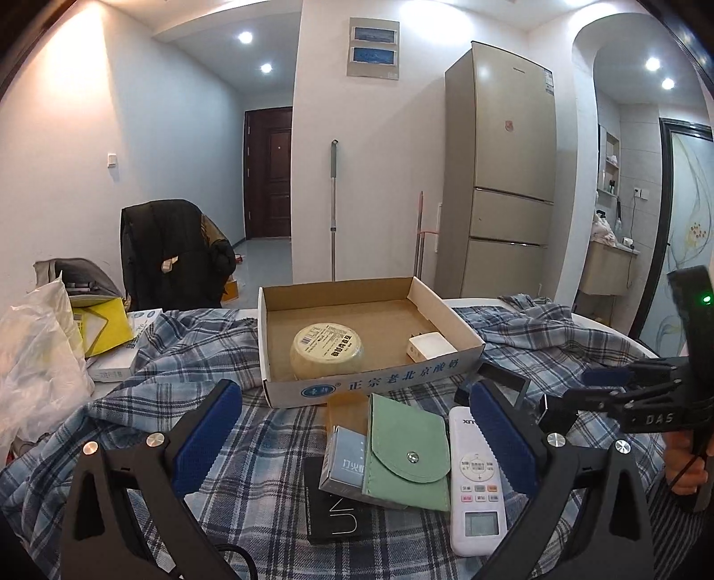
When you look at this photo, can you tell me which of the two, the point at x=541, y=205 or the point at x=397, y=458, is positioned farther away from the camera that took it?
The point at x=541, y=205 is further away.

Tell me which of the point at x=276, y=263 and the point at x=271, y=139 is more distant from the lens.
The point at x=271, y=139 is further.

Is the point at x=180, y=267 more than 0.6 m from where the picture was taken? Yes or no?
Yes

Say the depth of the point at x=215, y=95. In meters, please.
2.30 m from the camera.

I need the actual distance from the point at x=215, y=95 to the point at x=219, y=142, not the on-screen one. In meters, please.
roughly 0.65 m

What's the length of the vector from the point at x=397, y=458 to the point at x=276, y=263? In meters, please.
Roughly 3.07 m in a straight line.

What's the z-distance of the point at x=219, y=142 from the camera? In meters, please.
Depth: 2.74 m.

Distance from the point at x=541, y=205 to the point at x=180, y=267? In meters, please.
It's about 1.87 m.

